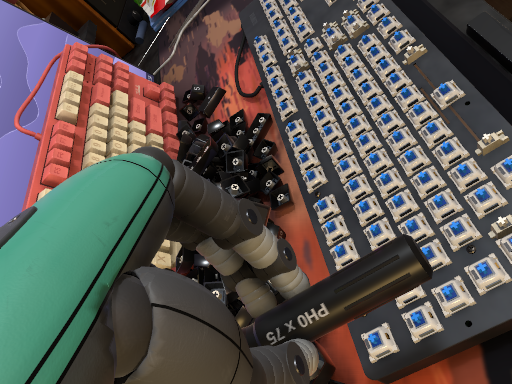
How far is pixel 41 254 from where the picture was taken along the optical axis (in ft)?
0.29

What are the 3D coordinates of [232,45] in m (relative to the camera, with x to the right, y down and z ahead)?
(-0.028, -0.176, 0.539)

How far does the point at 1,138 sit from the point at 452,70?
1.155 ft

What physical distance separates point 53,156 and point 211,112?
18.5cm

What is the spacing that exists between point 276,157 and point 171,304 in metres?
0.29

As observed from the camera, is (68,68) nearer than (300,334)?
No

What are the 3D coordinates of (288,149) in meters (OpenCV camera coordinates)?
(0.026, -0.033, 0.353)

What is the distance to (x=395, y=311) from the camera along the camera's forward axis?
0.771ft

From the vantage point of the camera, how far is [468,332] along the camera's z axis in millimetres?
208

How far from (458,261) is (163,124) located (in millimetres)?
349

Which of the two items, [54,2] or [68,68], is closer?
[68,68]

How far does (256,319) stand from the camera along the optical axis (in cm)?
19.1

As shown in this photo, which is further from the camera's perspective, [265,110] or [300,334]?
[265,110]

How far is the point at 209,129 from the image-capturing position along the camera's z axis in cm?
43.0

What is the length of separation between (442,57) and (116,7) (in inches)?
24.19

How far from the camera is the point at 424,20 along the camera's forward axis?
1.162ft

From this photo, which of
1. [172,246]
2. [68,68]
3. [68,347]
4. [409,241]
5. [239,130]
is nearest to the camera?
[68,347]

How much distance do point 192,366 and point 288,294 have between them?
0.307ft

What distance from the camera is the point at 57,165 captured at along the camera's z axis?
0.35 m

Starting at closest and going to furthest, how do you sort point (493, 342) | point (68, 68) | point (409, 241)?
point (409, 241) → point (493, 342) → point (68, 68)

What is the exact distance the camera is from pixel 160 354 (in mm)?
95

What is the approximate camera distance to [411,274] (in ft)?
0.54

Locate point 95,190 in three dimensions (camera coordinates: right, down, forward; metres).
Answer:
(-0.039, 0.000, 0.110)
